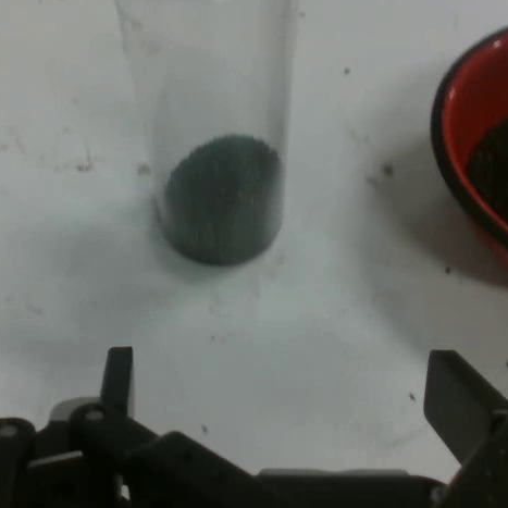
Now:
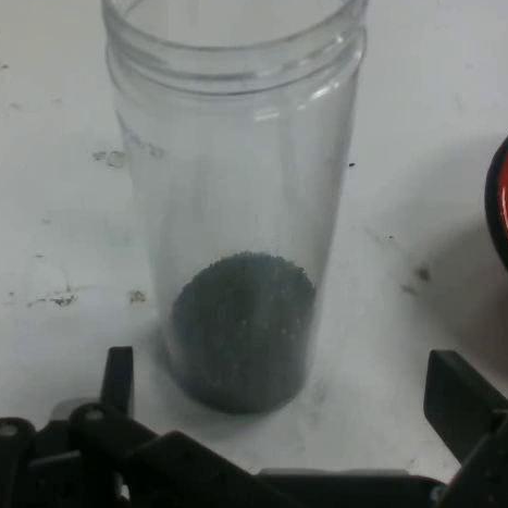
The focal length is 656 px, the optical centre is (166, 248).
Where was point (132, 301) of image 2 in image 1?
[140, 173]
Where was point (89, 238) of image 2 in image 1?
[110, 118]
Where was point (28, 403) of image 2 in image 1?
[48, 243]
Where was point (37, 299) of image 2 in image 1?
[62, 164]
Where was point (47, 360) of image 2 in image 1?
[65, 212]
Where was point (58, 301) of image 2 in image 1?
[79, 167]
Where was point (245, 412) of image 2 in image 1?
[218, 265]
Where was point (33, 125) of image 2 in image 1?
[72, 16]
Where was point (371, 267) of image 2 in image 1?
[345, 161]
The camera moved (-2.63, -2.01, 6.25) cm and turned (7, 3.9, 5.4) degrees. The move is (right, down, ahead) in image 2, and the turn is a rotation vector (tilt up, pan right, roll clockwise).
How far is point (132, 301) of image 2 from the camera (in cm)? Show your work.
In image 1: (140, 173)
Lens distortion: small
Corrected for the turn = (140, 173) rotated by (-7, -3.9, -5.4) degrees = (92, 258)
Shift in y = 258 - 301 = -43 px
Pixels from centre = 258 - 248 = 10 px
Depth = (focal length · move down - pixels from centre · move ahead) / shift = (656 · (-2.01) - 10 · 6.25) / (-43) = (-1318.56 - 62.5) / (-43) = -1381.06 / (-43) = 32.1 cm
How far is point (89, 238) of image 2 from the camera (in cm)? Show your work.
In image 1: (110, 118)
Lens distortion: small
Corrected for the turn = (110, 118) rotated by (-7, -3.9, -5.4) degrees = (58, 207)
Shift in x = 58 - 89 = -31 px
Pixels from centre = 58 - 166 = -108 px
Depth = (focal length · move right - pixels from centre · move ahead) / shift = (656 · (-2.63) - (-108) · 6.25) / (-31) = (-1725.28 - (-675)) / (-31) = -1050.28 / (-31) = 33.9 cm
